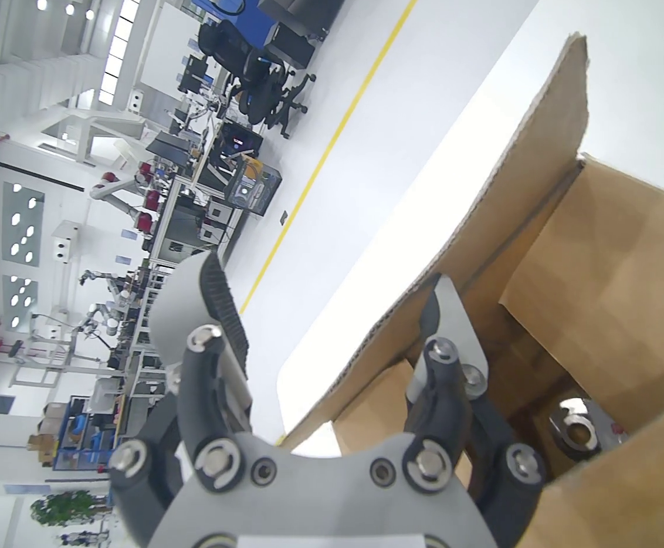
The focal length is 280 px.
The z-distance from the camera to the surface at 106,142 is 5525 mm.
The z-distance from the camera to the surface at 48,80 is 4457 mm.
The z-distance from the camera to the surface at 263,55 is 2391 mm.
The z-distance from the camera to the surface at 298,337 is 1788 mm.
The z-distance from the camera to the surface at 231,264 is 3317 mm.
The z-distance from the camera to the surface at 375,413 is 242 mm.
